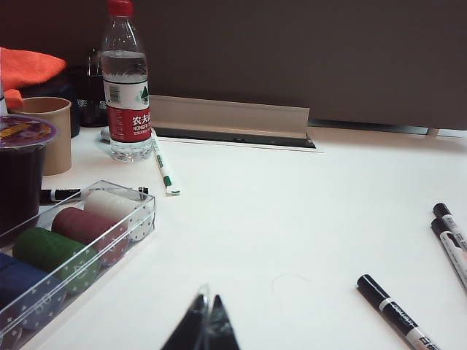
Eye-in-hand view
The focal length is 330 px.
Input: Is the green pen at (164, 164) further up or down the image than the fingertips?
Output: up
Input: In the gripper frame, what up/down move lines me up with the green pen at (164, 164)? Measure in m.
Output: 0.159m down
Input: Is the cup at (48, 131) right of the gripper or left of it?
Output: left
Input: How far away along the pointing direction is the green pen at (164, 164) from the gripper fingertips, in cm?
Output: around 40.2cm
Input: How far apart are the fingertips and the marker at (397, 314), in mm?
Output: around 256mm
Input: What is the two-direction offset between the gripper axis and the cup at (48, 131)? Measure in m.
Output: 0.177m left / 0.039m down
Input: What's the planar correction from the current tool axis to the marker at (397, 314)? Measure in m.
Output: 0.145m right / 0.166m down
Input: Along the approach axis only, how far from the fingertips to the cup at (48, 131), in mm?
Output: around 235mm
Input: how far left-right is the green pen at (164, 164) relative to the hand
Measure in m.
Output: 0.114m left
